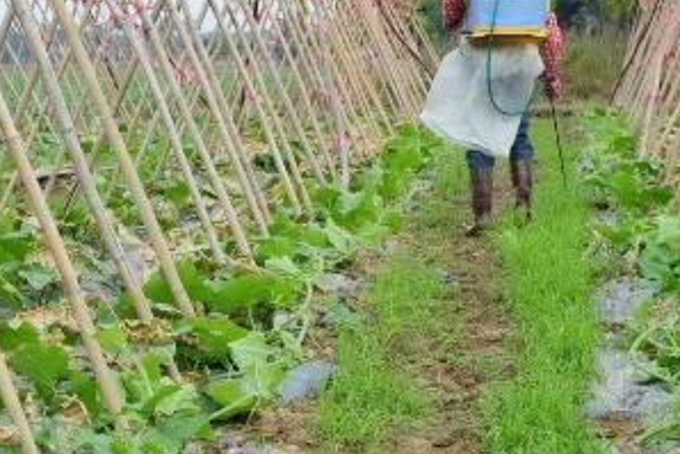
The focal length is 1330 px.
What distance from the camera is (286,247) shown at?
5515mm

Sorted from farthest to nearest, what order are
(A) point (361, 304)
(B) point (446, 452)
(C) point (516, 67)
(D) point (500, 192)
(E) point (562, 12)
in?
1. (E) point (562, 12)
2. (D) point (500, 192)
3. (C) point (516, 67)
4. (A) point (361, 304)
5. (B) point (446, 452)

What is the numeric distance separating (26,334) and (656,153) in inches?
239

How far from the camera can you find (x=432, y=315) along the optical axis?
217 inches

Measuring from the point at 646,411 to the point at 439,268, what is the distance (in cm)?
281

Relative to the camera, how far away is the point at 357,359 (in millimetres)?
4605

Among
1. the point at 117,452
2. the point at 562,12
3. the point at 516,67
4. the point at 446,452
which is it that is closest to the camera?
the point at 117,452

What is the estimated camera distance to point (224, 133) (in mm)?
5915

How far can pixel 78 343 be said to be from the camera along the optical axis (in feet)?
13.3

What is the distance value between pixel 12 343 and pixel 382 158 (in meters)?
6.62

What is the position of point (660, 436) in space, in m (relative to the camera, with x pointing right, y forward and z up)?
(0.86, 3.49, -0.56)

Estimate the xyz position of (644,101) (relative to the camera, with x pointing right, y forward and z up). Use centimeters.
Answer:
(281, 1218, 116)

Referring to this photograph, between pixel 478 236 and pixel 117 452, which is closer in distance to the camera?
pixel 117 452

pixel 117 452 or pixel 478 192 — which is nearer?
pixel 117 452

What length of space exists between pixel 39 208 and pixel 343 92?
7362 millimetres

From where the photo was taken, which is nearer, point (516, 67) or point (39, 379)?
point (39, 379)

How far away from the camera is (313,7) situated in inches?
408

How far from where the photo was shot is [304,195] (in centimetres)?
689

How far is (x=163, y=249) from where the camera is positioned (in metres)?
4.29

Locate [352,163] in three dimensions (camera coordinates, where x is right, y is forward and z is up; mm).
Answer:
(95, 9872, 470)

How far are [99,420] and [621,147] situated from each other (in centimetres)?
753

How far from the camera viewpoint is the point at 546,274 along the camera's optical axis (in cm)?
562

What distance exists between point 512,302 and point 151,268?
59.3 inches
